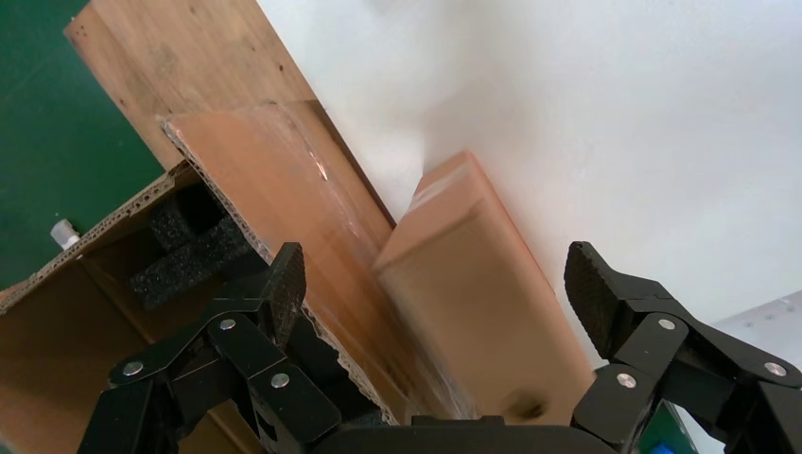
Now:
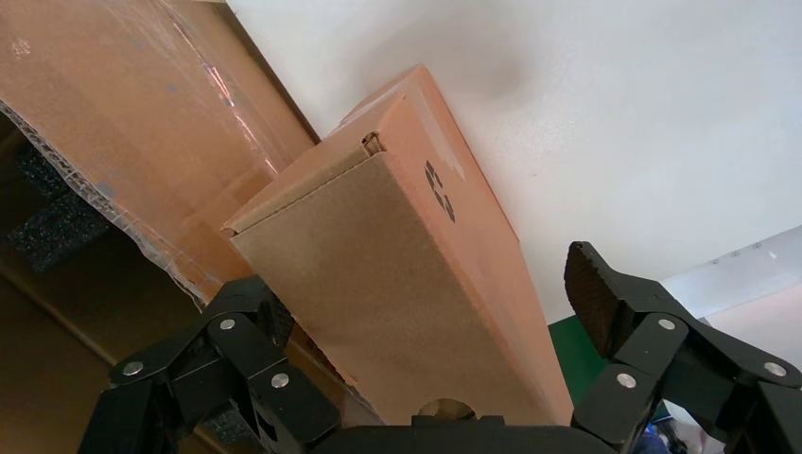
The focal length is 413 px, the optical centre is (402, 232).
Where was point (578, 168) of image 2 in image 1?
[603, 230]
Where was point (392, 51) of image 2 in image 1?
[446, 137]
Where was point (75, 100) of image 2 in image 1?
[246, 180]
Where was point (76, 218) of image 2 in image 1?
[187, 266]
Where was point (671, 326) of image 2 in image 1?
on the gripper
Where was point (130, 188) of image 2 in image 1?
[276, 240]
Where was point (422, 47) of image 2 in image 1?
[469, 134]
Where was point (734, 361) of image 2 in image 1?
on the gripper
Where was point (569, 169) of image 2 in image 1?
[595, 231]
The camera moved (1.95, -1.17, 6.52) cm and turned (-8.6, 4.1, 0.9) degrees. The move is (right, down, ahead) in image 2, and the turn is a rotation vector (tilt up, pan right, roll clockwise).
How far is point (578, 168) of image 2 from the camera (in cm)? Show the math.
Match in image 1: (603, 230)
Lens distortion: small
Without the rotation = (603, 230) rotated by (8.6, -4.1, -0.9) degrees = (569, 166)
Parallax in x = 569 - 578 = -9 px, too small to triangulate
Estimated depth ~ 35.1 cm
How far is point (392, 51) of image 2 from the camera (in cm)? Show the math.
Match in image 1: (446, 137)
Lens distortion: small
Without the rotation = (446, 137) rotated by (8.6, -4.1, -0.9) degrees = (416, 69)
Parallax in x = 416 - 392 = 24 px
Pixels from centre = 416 - 402 = 14 px
Depth = (focal length * move right - pixels from centre * move ahead) / parallax = (413 * 1.95 - 14 * 6.52) / 24 = (805.35 - 91.28) / 24 = 714.07 / 24 = 29.8 cm
